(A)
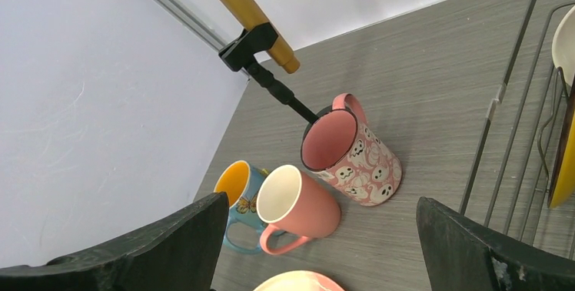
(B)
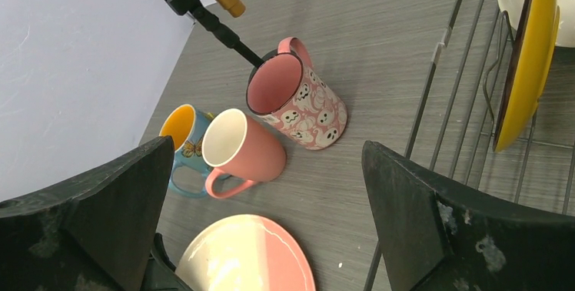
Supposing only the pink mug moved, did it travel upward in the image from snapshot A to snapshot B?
Yes.
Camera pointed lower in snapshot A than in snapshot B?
No.
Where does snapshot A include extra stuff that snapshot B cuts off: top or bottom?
Top.
